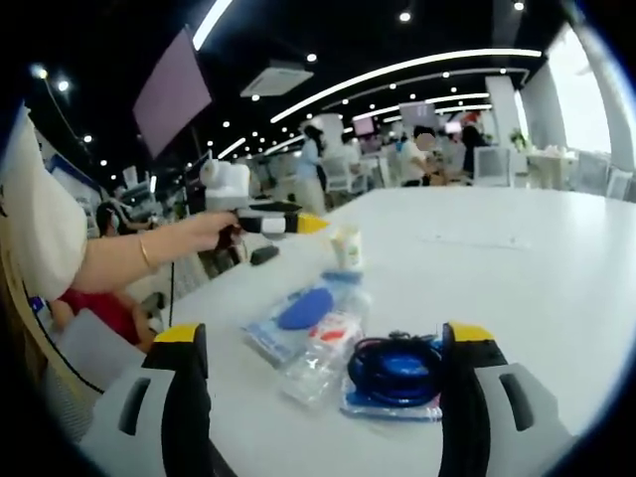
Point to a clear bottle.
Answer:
(320, 352)

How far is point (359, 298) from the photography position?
0.308 m

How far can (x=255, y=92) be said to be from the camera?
2826 millimetres

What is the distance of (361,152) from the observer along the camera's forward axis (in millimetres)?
3391

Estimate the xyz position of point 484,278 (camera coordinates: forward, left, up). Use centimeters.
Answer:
(28.4, -28.4, -7.7)

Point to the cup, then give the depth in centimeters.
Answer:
(348, 247), 42.5 centimeters

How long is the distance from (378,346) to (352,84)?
5256 mm

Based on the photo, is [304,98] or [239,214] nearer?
[239,214]

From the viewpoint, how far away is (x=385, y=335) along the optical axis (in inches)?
10.18

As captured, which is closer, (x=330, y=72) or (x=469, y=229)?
(x=469, y=229)

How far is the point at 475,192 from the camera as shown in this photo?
2.374 ft

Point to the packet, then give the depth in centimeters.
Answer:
(295, 314), 33.6 centimeters

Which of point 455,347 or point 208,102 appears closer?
point 455,347

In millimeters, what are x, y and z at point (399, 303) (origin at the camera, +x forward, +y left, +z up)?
(310, -124, -110)

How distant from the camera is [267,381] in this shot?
225 mm

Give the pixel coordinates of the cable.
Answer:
(397, 369)

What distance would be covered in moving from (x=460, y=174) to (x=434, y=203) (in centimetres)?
166.6

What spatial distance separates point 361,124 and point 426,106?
1.155 metres

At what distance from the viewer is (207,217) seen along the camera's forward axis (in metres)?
0.265

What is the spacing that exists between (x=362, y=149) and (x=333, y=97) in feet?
7.305

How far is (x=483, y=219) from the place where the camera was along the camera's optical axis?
48.5cm
